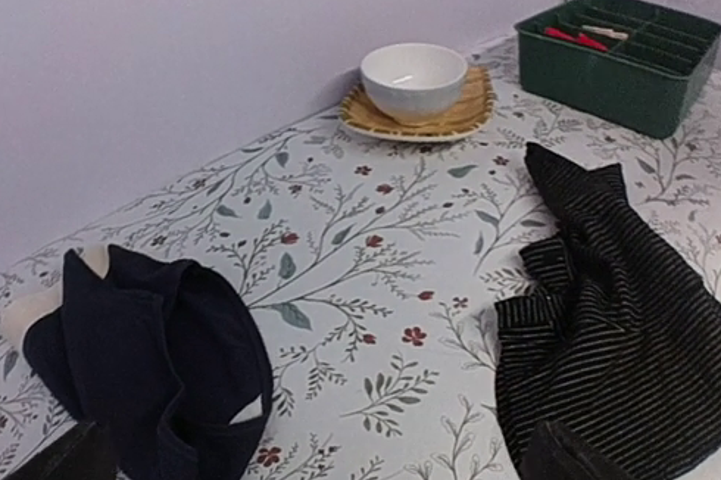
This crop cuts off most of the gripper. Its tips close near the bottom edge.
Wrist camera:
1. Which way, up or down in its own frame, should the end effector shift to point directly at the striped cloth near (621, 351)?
down
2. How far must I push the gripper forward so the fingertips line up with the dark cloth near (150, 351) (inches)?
7.4 inches
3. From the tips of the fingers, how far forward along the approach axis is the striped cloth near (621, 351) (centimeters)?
14.7 centimeters
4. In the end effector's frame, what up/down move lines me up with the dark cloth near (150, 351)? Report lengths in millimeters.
147 millimeters down
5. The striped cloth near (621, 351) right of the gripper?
yep
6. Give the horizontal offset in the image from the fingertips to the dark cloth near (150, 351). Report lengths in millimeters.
118 millimeters to the left
